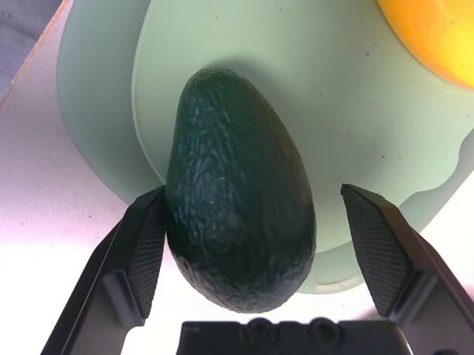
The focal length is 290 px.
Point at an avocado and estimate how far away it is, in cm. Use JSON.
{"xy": [242, 220], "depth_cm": 9.6}
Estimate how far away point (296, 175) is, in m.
0.107
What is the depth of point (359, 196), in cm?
11.1
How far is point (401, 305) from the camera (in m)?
0.083
